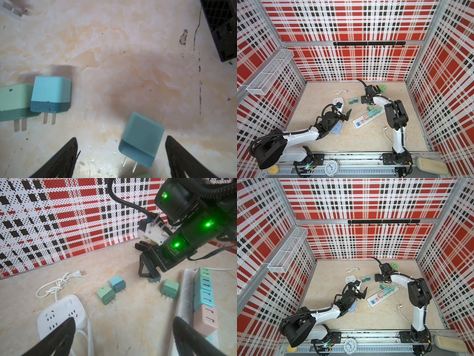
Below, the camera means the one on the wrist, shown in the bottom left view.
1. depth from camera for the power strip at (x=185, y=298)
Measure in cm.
25.6 centimeters.
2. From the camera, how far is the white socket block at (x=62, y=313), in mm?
259 millimeters.
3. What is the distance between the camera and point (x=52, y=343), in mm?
69 millimeters.
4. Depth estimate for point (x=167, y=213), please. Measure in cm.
18.6 centimeters.
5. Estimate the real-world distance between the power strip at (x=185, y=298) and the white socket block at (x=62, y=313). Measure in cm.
31.9 centimeters.
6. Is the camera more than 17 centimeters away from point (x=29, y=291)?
Yes.
